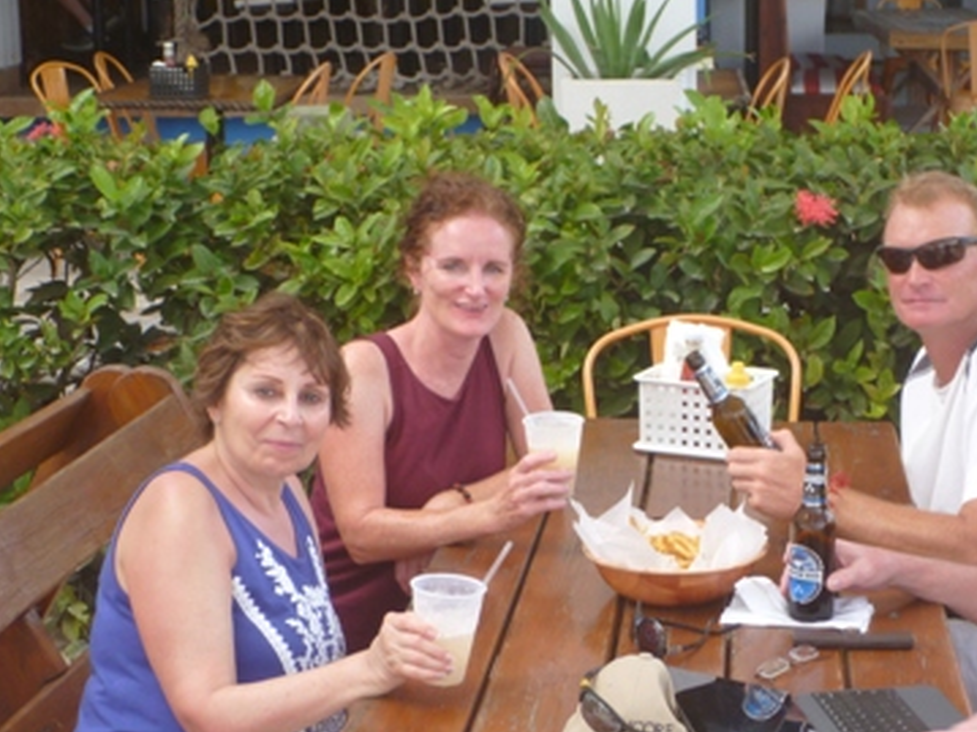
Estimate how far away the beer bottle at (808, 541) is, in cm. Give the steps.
Edges: (815, 438), (812, 622)
Physical size: about 24.1 cm
Size in the image = sqrt((815 - 812)^2 + (622 - 438)^2) = 184 px
Focal length: about 2060 px
Depth = focal length * physical size / size in the image = 2060 * 24.1 / 184 = 269.8 cm
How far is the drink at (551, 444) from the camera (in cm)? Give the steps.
Edges: (571, 412), (571, 477)
Physical size: about 10.0 cm
Size in the image = 477 - 412 = 65 px
Depth = focal length * physical size / size in the image = 2060 * 10.0 / 65 = 316.9 cm
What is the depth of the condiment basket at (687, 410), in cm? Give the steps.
Edges: (637, 410), (773, 414)
Physical size: about 24.3 cm
Size in the image = sqrt((773 - 637)^2 + (414 - 410)^2) = 136 px
Depth = focal length * physical size / size in the image = 2060 * 24.3 / 136 = 368.1 cm
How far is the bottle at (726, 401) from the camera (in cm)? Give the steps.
Edges: (692, 348), (765, 448)
Physical size: about 19.4 cm
Size in the image = sqrt((765 - 692)^2 + (448 - 348)^2) = 124 px
Depth = focal length * physical size / size in the image = 2060 * 19.4 / 124 = 322.3 cm
